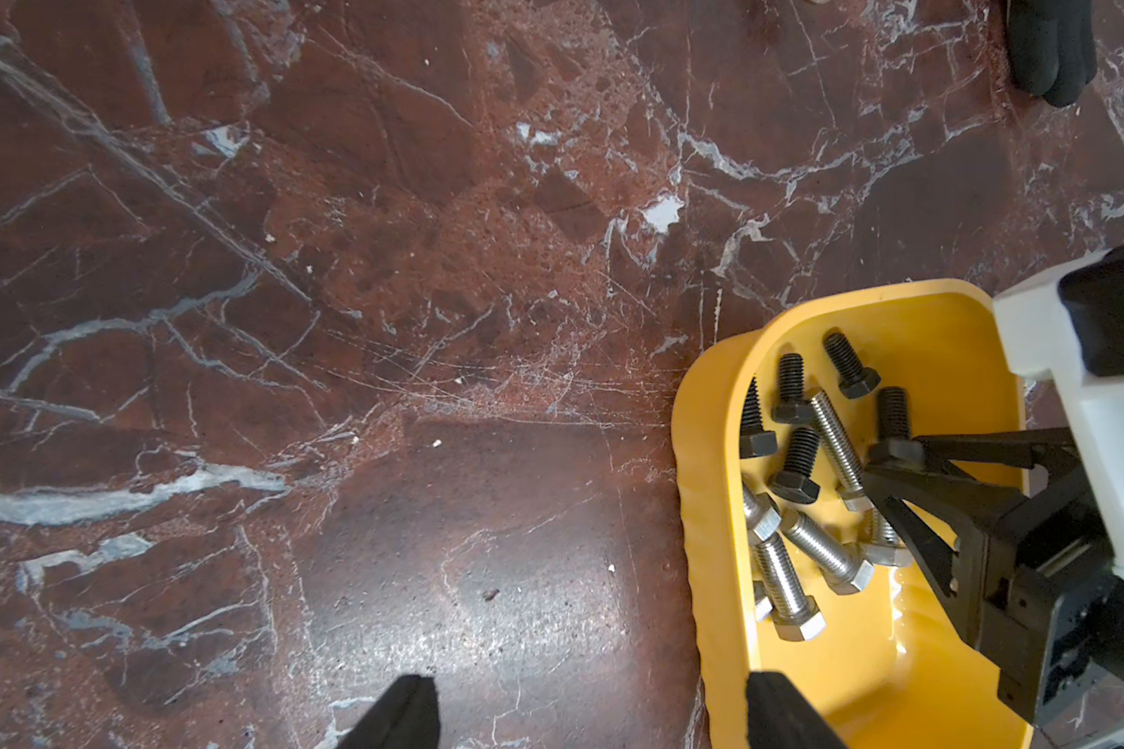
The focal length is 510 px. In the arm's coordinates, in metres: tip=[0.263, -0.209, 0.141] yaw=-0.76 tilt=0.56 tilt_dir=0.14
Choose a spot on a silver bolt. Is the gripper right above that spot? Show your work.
Silver bolt: at (827, 420)
Spot straight below the gripper: (479, 528)
Gap right in the image ≈ 0.173 m
Gap up in the image ≈ 0.040 m
Image right, in the arm's axes = (cos(yaw), sin(yaw)) = (cos(-0.76), sin(-0.76)) = (0.725, -0.689)
Image up, in the arm's axes = (-sin(yaw), cos(yaw)) = (0.689, 0.725)
Move = gap right · image right + gap up · image up = 0.173 · (0.725, -0.689) + 0.040 · (0.689, 0.725) = (0.153, -0.090) m
Target = tip + move = (0.263, -0.209) + (0.153, -0.090) = (0.416, -0.299) m
Length of the move = √(0.153² + (-0.090)²) = 0.178 m
Lined up (within 0.02 m)? 0.178 ≥ 0.02, so no
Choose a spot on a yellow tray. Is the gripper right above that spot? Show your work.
Yellow tray: at (891, 677)
Spot straight below the gripper: (479, 528)
Gap right in the image ≈ 0.238 m
Gap up in the image ≈ -0.104 m
Image right, in the arm's axes = (cos(yaw), sin(yaw)) = (cos(-0.76), sin(-0.76)) = (0.725, -0.689)
Image up, in the arm's axes = (-sin(yaw), cos(yaw)) = (0.689, 0.725)
Move = gap right · image right + gap up · image up = 0.238 · (0.725, -0.689) + (-0.104) · (0.689, 0.725) = (0.101, -0.239) m
Target = tip + move = (0.263, -0.209) + (0.101, -0.239) = (0.364, -0.448) m
Length of the move = √(0.101² + (-0.239)²) = 0.259 m
Lined up (within 0.02 m)? 0.259 ≥ 0.02, so no
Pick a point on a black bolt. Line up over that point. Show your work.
Black bolt: at (857, 376)
Spot straight below the gripper: (479, 528)
Gap right in the image ≈ 0.193 m
Gap up in the image ≈ 0.062 m
Image right, in the arm's axes = (cos(yaw), sin(yaw)) = (cos(-0.76), sin(-0.76)) = (0.725, -0.689)
Image up, in the arm's axes = (-sin(yaw), cos(yaw)) = (0.689, 0.725)
Move = gap right · image right + gap up · image up = 0.193 · (0.725, -0.689) + 0.062 · (0.689, 0.725) = (0.183, -0.088) m
Target = tip + move = (0.263, -0.209) + (0.183, -0.088) = (0.446, -0.297) m
Length of the move = √(0.183² + (-0.088)²) = 0.203 m
Lined up before the move (within 0.02 m)? 0.203 ≥ 0.02, so no
